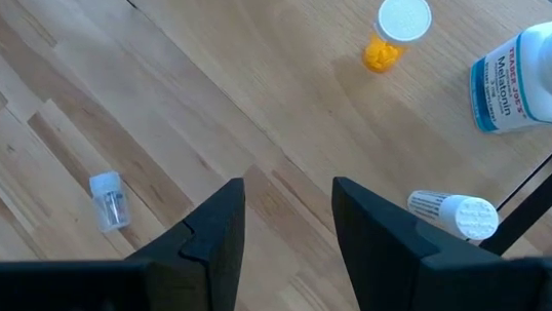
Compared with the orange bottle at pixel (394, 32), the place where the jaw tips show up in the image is lower.
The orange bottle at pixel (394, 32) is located 10.9 cm from the end effector's fingertips.
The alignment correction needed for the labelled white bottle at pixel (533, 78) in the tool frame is 11.8 cm right and 2.5 cm up.
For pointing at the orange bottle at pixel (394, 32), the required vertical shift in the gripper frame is up.
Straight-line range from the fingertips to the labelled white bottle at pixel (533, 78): 13.5 cm.
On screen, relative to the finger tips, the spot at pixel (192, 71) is higher.
